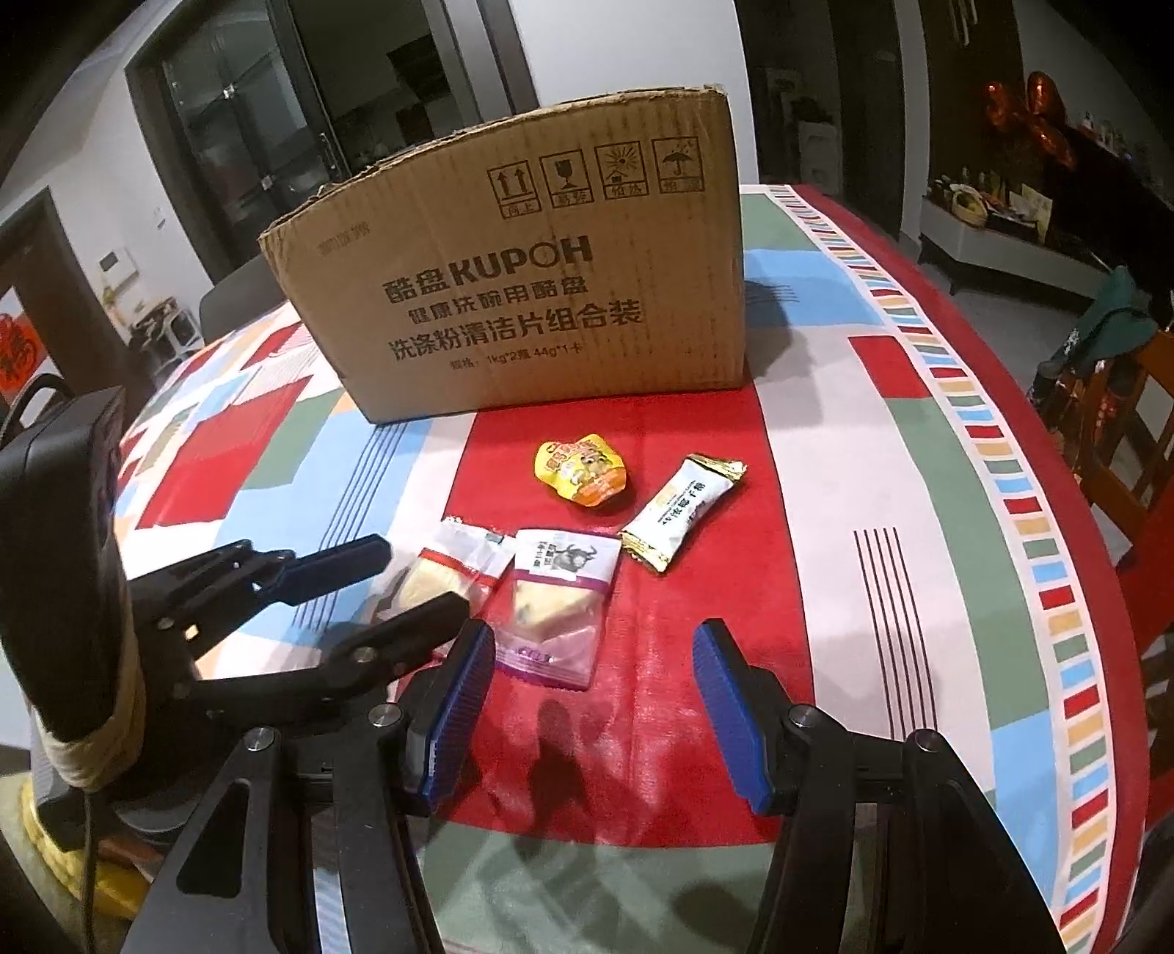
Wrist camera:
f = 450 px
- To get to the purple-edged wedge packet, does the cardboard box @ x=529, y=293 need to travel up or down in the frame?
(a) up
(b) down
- (b) down
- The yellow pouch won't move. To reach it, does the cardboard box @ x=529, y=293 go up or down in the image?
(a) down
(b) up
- (a) down
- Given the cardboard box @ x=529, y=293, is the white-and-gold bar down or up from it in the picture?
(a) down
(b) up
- (a) down
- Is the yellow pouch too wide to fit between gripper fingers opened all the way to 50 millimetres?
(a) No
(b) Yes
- (a) No
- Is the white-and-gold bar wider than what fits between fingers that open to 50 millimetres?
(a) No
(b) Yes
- (a) No
